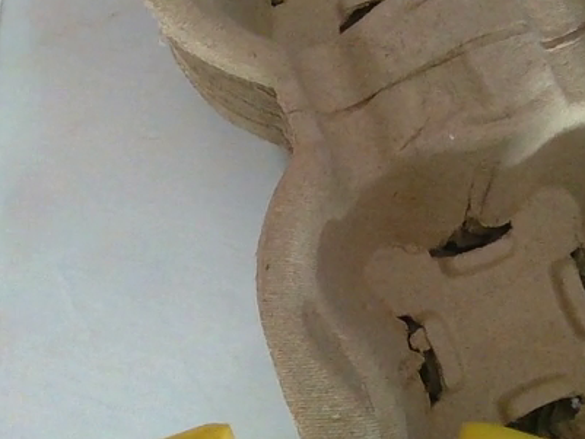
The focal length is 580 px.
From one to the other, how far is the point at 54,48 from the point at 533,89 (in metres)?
0.158

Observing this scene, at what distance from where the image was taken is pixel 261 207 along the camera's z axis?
0.182 m

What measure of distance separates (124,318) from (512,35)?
0.433ft

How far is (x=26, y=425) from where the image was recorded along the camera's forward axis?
0.548ft

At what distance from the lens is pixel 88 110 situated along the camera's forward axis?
19.0 cm

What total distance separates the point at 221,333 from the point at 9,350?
0.201ft

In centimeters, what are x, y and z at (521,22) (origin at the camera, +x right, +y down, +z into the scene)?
(4.0, -3.4, 9.8)

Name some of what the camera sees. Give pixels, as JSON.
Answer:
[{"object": "brown pulp cup carrier", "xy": [511, 285]}]

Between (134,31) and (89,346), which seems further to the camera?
(134,31)

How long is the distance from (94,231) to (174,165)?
3.2cm

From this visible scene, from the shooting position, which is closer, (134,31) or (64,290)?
(64,290)

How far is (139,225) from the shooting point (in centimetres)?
18.1

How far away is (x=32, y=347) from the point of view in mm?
172

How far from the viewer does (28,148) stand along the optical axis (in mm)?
187

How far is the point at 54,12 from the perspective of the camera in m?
0.198

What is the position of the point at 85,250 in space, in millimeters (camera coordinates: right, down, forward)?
(-63, 9, 179)

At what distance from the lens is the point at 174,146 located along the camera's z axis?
0.613 ft
